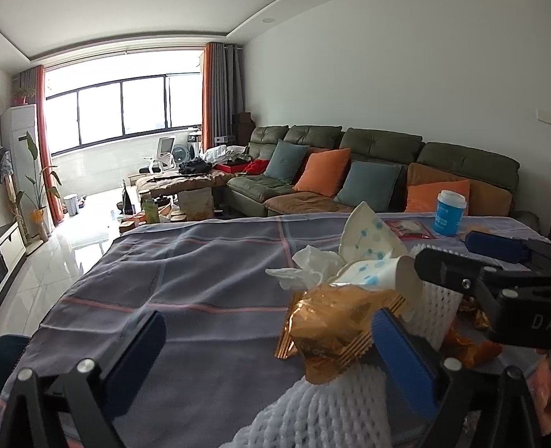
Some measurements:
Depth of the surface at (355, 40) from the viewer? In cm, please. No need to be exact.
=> 182 centimetres.
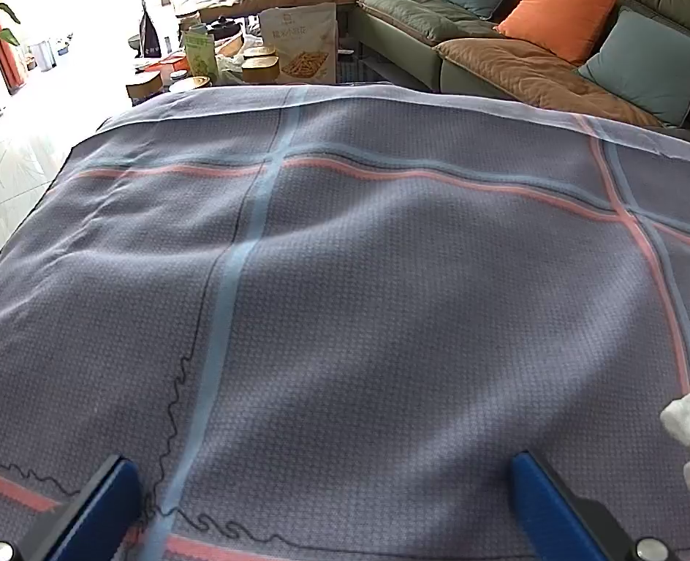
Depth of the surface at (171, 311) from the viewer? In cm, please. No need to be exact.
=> 13 centimetres.
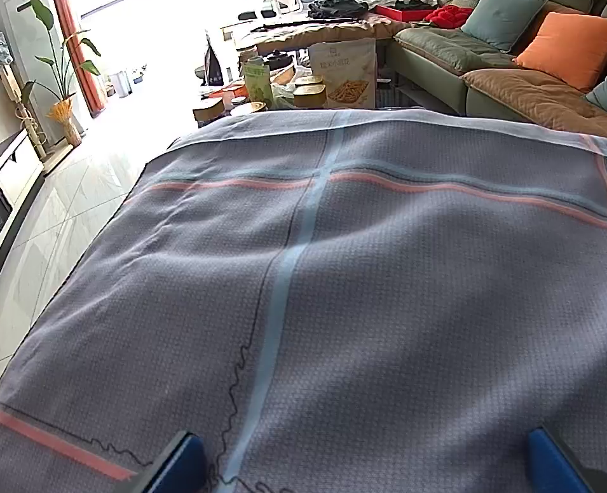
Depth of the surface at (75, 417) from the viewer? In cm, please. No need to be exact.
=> 12 centimetres.
